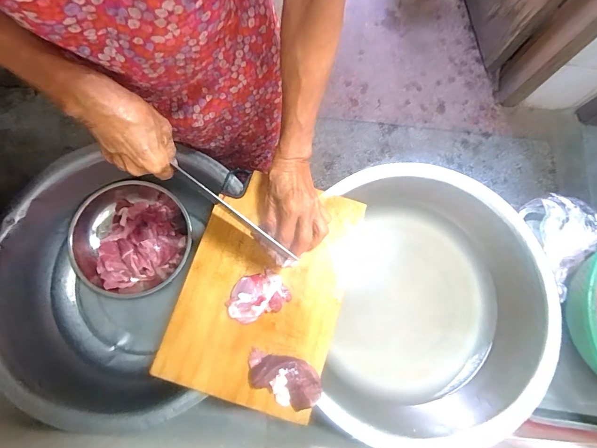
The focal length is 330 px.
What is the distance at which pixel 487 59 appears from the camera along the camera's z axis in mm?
1368

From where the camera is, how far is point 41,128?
1.31m

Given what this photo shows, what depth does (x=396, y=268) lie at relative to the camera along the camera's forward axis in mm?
632

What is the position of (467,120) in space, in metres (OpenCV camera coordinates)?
(0.672, -0.413, 1.314)

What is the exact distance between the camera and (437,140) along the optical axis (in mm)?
1290

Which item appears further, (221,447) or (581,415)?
(581,415)

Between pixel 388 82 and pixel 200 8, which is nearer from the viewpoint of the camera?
pixel 200 8

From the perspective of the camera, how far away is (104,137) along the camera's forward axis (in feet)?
1.12

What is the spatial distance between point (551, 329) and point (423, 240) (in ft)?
0.78

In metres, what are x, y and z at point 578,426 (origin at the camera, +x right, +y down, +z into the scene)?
(0.473, 0.342, 0.556)

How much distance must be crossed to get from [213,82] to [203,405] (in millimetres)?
510

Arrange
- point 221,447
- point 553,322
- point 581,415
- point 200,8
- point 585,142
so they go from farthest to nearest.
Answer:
point 585,142
point 581,415
point 553,322
point 221,447
point 200,8

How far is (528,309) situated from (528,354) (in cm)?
7.0

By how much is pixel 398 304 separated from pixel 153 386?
0.45m

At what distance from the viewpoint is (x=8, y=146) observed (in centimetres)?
123.7

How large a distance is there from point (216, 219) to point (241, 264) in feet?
0.26

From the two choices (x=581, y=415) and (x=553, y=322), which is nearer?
(x=553, y=322)

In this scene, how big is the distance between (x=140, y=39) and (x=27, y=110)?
1417mm

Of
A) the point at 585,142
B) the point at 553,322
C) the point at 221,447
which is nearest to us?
the point at 221,447

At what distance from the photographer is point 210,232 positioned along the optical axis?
500 millimetres

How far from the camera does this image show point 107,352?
1.853 ft

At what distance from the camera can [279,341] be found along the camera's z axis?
1.537ft

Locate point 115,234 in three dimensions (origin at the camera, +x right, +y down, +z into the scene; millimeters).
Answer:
(-322, 19, 581)
